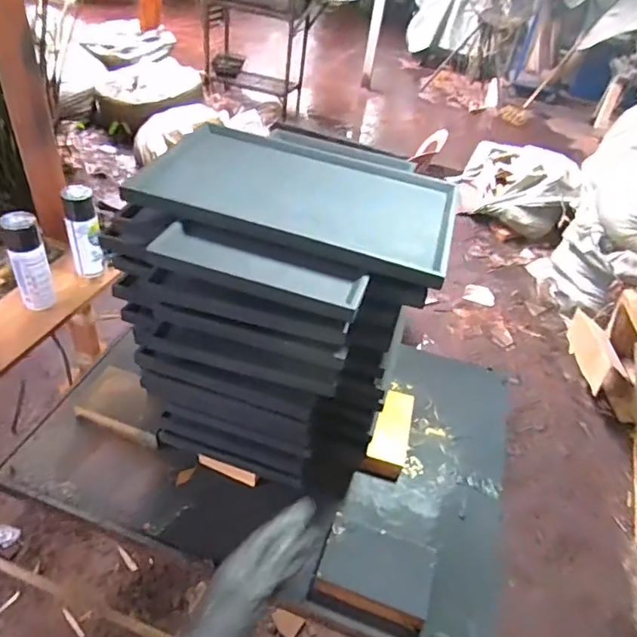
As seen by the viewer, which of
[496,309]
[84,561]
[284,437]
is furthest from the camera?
[496,309]

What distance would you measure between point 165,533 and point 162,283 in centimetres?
41.7

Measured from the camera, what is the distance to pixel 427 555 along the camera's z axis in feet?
2.48

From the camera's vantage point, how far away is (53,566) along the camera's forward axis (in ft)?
4.74

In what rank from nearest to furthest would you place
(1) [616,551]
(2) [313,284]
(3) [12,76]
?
(2) [313,284] → (3) [12,76] → (1) [616,551]

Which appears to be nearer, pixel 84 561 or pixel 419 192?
pixel 419 192

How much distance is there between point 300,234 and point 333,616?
0.54 meters

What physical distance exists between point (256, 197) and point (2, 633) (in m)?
1.42

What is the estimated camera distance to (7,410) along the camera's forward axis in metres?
1.74

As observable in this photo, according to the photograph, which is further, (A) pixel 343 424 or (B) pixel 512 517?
(B) pixel 512 517

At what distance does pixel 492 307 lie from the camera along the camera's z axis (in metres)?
2.76

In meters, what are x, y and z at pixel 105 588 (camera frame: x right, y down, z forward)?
(-0.607, 0.768, 1.442)

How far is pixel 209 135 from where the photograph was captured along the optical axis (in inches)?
30.49

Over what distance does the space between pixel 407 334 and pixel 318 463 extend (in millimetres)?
1783

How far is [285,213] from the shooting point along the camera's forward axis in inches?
24.81

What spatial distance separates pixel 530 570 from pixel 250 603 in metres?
1.58

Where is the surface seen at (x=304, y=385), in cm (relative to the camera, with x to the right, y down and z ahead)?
(-1.7, 8.3, 63.0)

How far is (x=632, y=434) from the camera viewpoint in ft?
6.82

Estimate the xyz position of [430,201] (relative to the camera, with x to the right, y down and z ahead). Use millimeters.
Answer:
(156, -162, 703)

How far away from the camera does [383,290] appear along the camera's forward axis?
631 millimetres

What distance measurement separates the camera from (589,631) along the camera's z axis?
1.53 m

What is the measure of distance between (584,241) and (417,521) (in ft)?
7.48
